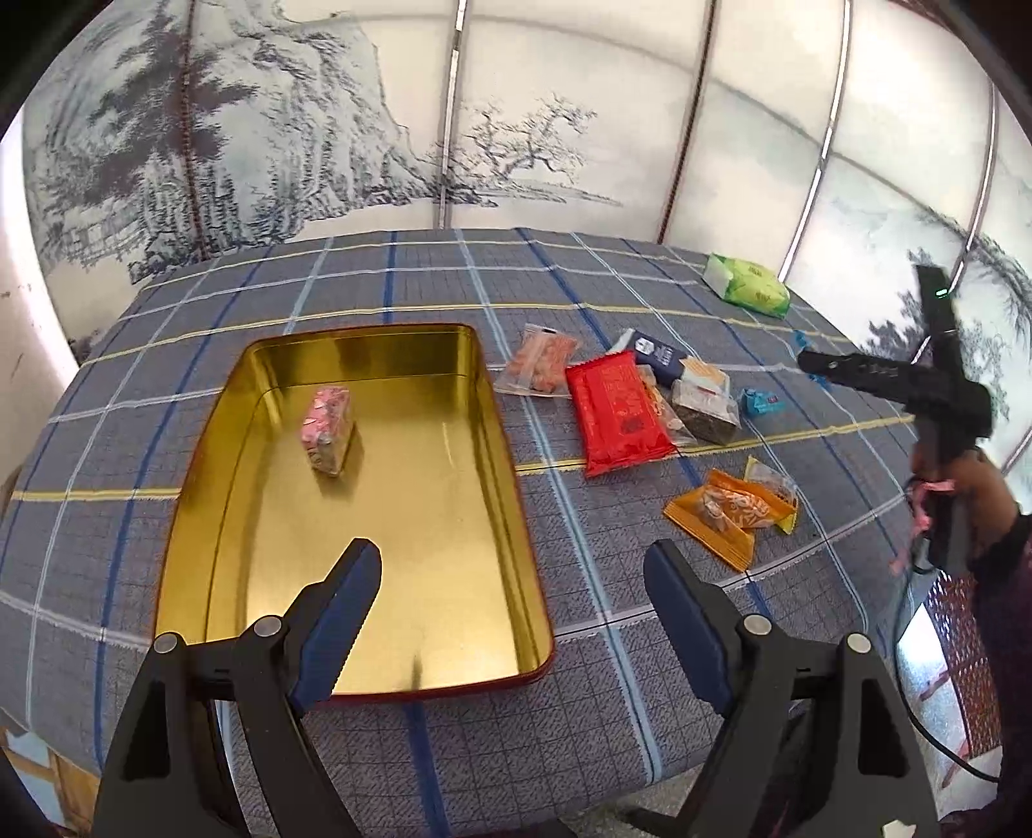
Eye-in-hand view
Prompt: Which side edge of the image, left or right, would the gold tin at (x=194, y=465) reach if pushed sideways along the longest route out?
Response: right

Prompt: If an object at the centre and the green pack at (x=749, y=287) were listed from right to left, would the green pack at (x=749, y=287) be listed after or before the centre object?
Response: before

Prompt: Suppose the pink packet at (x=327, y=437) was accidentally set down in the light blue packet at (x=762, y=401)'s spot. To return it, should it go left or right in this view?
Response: left

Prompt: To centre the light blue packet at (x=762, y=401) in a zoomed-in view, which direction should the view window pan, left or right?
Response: right

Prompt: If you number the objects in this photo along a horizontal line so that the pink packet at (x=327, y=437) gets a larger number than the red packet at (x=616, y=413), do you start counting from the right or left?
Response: right

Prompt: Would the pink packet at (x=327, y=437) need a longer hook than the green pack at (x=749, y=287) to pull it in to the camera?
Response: no

